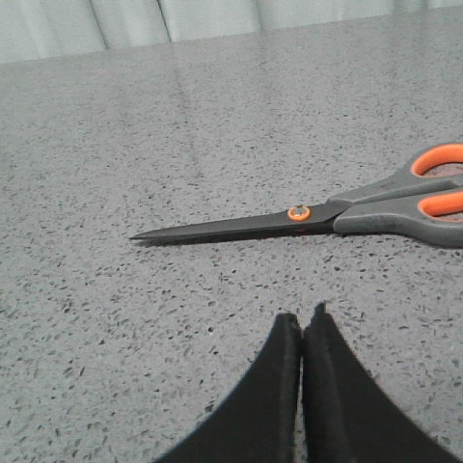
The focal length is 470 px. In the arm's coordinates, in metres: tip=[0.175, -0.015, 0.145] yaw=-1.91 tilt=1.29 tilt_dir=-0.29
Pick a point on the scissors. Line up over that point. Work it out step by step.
Scissors: pixel (411, 203)
Going straight down, the gripper lands at: (315, 438)
Gap right in the picture ≈ 0.047 m
Gap up in the picture ≈ 0.106 m
Picture right, in the arm's axes = (cos(yaw), sin(yaw)) = (cos(-1.91), sin(-1.91)) = (-0.333, -0.943)
Picture up, in the arm's axes = (-sin(yaw), cos(yaw)) = (0.943, -0.333)
Move = gap right × picture right + gap up × picture up = 0.047 × (-0.333, -0.943) + 0.106 × (0.943, -0.333) = (0.084, -0.080) m
Goal = tip + move = (0.175, -0.015) + (0.084, -0.080) = (0.259, -0.095) m
Length of the move = √(0.084² + (-0.080)²) = 0.116 m
Lined up to begin with (within 0.02 m)? 0.116 ≥ 0.02, so no
